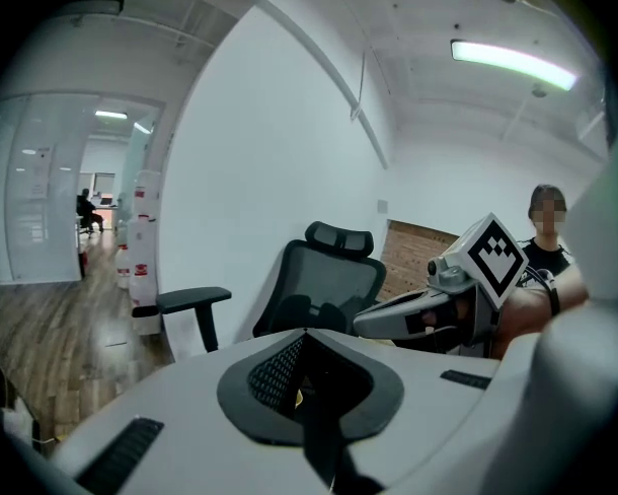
**Say the depth of the surface at <345, 182>. A rough figure will do. Don't use digits.**
four feet

**Measure the surface at <345, 182> to the surface at <407, 232>, straight line. A rough figure will do. Don't use digits.**
five feet

**Find the depth of the surface at <407, 232>. A rough figure will do. Don't use digits.**
seven feet

**Of the surface at <381, 239> and the surface at <205, 341>, which lies nearer to the camera?**
the surface at <205, 341>

**Which sits closer to the camera, the surface at <361, 188> or the surface at <370, 320>, in this frame?**
the surface at <370, 320>

**Distance, the surface at <381, 239> to the surface at <361, 188>? A rough figure will do. Don't use digits.**
four feet

**Judge whether the surface at <381, 147> lies more than 10 feet away from the camera.**
no

